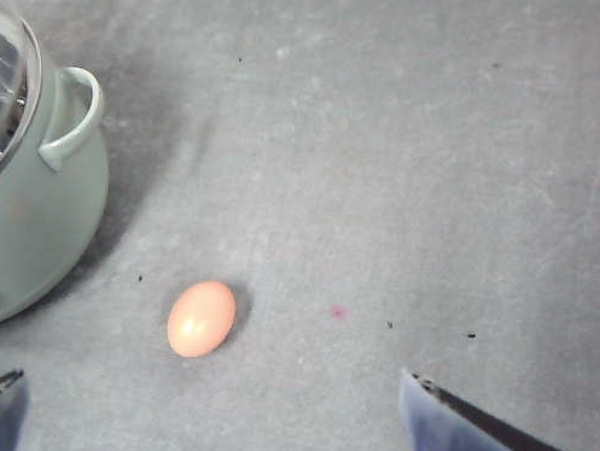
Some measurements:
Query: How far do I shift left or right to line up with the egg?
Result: Left 0.017 meters.
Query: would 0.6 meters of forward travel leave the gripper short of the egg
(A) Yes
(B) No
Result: B
